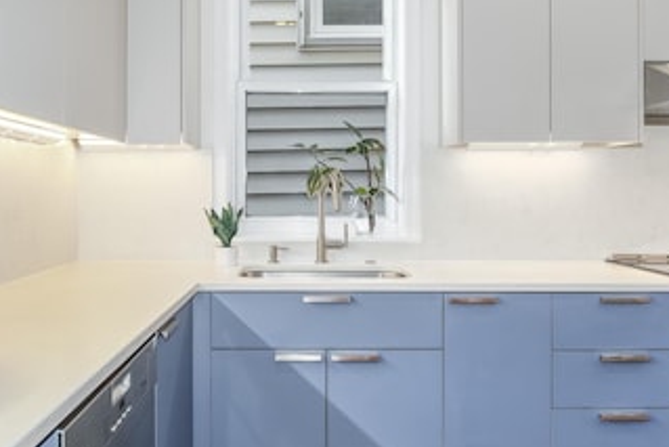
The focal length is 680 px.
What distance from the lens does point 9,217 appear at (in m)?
2.26

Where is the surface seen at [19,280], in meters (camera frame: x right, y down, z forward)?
(-1.10, 0.20, 2.33)

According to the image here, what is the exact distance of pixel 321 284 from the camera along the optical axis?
2.31 meters

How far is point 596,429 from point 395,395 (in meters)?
0.68

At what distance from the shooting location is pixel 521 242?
2.97 m

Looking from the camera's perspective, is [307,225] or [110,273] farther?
[307,225]

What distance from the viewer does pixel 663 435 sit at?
7.74 feet

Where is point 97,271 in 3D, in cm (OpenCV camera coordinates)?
(-92, 19, 259)

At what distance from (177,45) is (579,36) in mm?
1518

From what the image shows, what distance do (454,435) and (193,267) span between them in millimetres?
1189

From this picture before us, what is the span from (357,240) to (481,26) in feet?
3.29

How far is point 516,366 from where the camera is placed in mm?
2342

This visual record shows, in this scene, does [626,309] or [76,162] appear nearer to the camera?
[626,309]

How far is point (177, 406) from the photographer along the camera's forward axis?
201 cm

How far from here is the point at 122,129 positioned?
2.52 m

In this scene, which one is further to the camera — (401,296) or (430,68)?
(430,68)

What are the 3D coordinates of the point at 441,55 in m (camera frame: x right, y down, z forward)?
(0.45, -0.71, 2.91)

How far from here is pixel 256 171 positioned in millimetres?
3046

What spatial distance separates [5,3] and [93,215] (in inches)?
59.5

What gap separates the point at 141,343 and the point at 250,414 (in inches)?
33.3

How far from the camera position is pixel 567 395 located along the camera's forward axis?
2.35m
